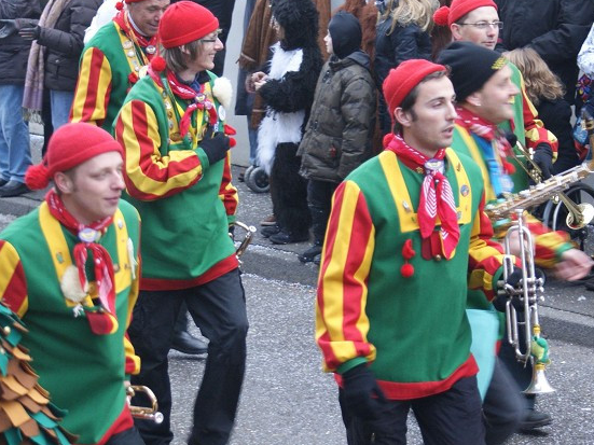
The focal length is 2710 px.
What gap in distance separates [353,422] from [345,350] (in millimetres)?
607

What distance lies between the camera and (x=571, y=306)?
16451 millimetres

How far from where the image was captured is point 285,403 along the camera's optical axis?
1382cm

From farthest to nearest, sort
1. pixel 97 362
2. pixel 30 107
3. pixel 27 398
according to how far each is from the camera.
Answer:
pixel 30 107, pixel 97 362, pixel 27 398

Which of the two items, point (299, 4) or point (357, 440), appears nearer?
point (357, 440)

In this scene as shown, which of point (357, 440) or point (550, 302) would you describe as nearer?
point (357, 440)

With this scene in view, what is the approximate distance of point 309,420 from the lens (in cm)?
1329

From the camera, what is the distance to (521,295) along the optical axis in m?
9.83

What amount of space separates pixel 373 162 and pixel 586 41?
26.2 ft

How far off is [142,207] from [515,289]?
2.60 m

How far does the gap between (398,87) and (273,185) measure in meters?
10.3

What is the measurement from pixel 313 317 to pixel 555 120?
6.91ft

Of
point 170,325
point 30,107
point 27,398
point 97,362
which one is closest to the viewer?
point 27,398

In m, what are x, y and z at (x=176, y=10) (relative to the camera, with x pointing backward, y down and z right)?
(-11.64, -0.91, -0.52)

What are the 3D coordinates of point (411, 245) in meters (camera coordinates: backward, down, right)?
(-8.87, 0.07, 0.37)

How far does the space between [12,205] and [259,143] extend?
3726 millimetres

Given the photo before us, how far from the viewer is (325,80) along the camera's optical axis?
18.0 metres

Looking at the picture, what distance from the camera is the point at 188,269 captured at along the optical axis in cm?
1172

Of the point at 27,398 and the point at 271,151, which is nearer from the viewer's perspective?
the point at 27,398

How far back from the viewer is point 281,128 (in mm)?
19244

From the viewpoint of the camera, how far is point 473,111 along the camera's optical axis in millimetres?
10711

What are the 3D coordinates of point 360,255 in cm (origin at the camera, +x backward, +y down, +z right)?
(-874, 11, 20)

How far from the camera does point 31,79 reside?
867 inches
